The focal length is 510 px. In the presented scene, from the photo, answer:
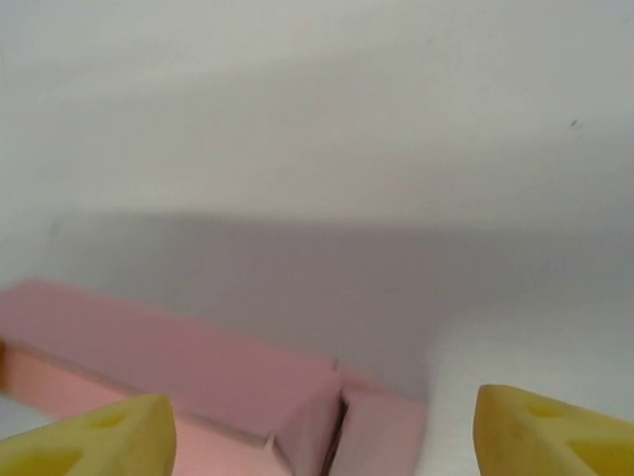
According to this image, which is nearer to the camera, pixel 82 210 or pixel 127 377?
pixel 127 377

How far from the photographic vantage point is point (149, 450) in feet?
0.278

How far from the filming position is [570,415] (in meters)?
0.080

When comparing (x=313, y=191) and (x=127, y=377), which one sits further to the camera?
(x=313, y=191)

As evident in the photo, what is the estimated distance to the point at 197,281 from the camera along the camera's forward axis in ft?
0.971

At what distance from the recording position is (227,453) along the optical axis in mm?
134

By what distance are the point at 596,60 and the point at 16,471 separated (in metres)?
0.278

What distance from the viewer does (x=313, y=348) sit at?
0.844 ft

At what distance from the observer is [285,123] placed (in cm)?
30.7

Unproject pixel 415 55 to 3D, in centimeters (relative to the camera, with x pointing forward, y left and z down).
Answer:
(28.7, -5.6, -10.5)

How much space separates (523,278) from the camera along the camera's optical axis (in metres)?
0.230

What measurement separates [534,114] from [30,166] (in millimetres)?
357

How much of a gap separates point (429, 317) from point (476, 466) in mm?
64

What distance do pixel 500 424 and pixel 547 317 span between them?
6.09 inches

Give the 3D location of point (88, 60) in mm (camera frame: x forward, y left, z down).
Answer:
(403, 186, -144)

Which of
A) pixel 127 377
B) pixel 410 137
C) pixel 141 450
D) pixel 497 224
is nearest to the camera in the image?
pixel 141 450

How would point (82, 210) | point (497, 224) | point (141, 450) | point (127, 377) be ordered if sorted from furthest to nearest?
point (82, 210)
point (497, 224)
point (127, 377)
point (141, 450)

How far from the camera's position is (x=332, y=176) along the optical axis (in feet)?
0.929

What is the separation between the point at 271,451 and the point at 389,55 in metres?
0.237

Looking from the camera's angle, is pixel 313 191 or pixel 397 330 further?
pixel 313 191

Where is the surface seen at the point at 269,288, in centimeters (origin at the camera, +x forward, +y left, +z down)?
(27.6, 2.6, 2.7)

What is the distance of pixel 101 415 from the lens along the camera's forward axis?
0.084 m

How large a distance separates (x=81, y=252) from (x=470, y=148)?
255 mm
